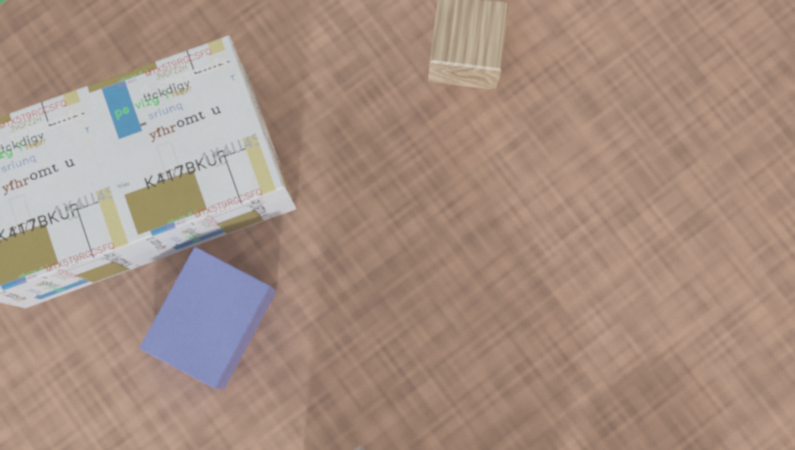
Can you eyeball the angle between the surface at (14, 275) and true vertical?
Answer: 90°
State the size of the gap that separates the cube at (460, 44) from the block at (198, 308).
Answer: 11.4 cm
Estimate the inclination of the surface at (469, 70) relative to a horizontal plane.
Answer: 89°
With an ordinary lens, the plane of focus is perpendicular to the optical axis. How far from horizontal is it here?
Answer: 9°
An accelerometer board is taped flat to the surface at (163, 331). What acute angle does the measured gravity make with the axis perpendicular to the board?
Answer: 0°
